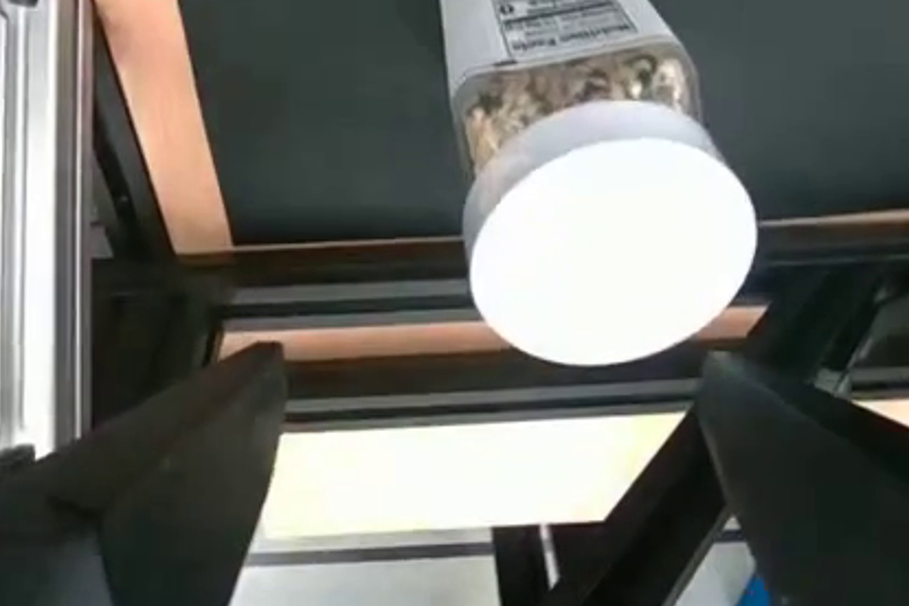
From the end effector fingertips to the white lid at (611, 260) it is 24 mm.
